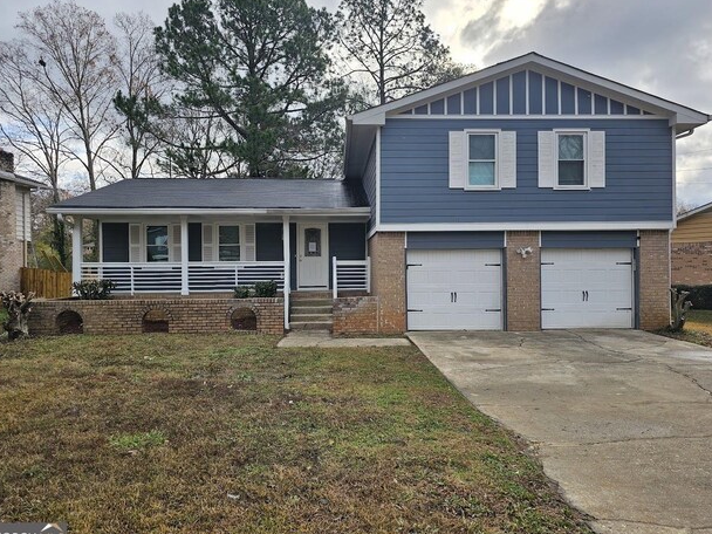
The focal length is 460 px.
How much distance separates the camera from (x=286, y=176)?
21.4 m

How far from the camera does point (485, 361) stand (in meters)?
7.49

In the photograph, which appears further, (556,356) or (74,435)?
(556,356)

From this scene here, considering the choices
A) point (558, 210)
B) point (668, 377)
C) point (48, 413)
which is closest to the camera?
point (48, 413)

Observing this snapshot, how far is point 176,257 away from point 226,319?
3.80m

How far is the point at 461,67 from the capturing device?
937 inches

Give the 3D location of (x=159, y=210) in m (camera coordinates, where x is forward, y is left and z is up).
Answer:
(11.46, 4.88, 1.41)

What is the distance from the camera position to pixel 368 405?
496 centimetres

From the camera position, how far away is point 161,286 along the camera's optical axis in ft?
40.2

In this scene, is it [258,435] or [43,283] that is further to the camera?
[43,283]

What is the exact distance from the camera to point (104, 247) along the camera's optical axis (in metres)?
13.4

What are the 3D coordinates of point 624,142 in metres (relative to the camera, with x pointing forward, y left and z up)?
(10.77, -6.31, 2.93)

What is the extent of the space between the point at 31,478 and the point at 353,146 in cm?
1082

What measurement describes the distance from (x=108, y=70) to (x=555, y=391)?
26.8m

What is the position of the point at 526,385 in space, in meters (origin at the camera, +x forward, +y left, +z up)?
(5.93, -2.21, -1.54)

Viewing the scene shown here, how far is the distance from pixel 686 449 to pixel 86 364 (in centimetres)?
778

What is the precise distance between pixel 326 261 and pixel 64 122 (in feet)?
63.8

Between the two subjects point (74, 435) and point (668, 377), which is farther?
point (668, 377)

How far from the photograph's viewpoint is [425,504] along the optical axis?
114 inches

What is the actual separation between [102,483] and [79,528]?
1.96 ft

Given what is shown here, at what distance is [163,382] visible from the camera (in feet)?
19.9

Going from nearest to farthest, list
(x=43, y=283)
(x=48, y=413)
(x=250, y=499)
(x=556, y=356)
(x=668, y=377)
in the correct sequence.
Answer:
(x=250, y=499) → (x=48, y=413) → (x=668, y=377) → (x=556, y=356) → (x=43, y=283)

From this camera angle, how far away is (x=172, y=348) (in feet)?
28.5
